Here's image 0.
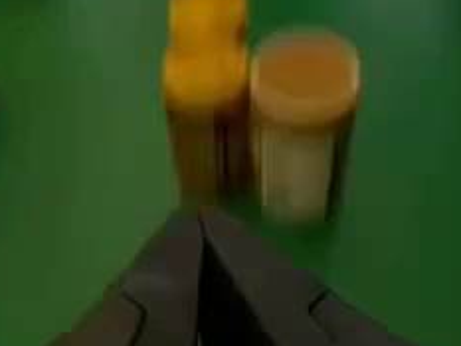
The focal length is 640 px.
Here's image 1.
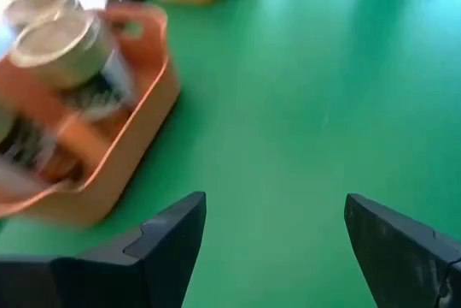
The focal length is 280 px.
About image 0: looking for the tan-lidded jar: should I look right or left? right
